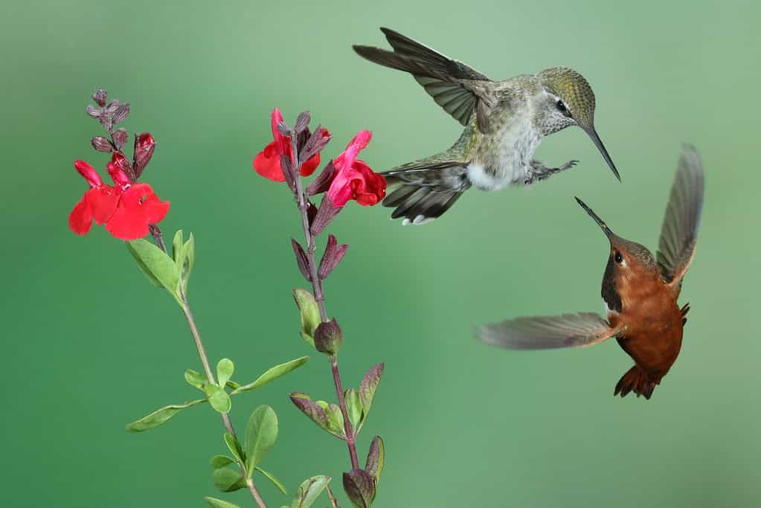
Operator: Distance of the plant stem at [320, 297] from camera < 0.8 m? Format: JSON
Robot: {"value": true}
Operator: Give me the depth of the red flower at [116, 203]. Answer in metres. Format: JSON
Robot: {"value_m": 0.341}
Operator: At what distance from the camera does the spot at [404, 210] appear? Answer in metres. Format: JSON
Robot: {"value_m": 0.451}
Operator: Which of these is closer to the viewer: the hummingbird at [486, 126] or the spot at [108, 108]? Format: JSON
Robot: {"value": "spot at [108, 108]"}
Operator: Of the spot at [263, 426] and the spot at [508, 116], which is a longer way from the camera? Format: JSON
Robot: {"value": "spot at [508, 116]"}
